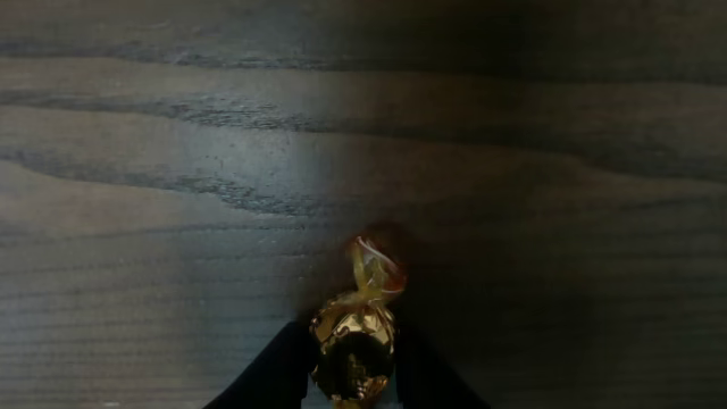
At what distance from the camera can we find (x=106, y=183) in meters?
0.092

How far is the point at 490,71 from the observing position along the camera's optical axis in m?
0.083

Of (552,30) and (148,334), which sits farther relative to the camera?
(148,334)

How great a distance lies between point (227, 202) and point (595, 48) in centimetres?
9.1

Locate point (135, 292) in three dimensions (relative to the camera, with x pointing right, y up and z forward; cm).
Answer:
(-6.0, -2.2, 9.8)

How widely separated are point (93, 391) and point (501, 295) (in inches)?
4.59

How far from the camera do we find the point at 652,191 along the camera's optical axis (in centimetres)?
8.7

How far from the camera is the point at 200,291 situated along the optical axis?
97 mm

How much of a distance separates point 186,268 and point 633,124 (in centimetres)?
11.3

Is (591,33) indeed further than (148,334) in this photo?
No

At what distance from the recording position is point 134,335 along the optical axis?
0.331ft

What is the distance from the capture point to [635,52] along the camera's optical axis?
0.080 meters

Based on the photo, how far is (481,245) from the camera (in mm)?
91

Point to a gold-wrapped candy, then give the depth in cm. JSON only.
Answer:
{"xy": [354, 340], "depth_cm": 8.3}

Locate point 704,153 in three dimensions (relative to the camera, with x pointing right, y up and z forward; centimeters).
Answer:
(7.8, 1.2, 8.4)

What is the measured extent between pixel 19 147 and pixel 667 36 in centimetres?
15.2

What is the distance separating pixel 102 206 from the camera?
0.093 m
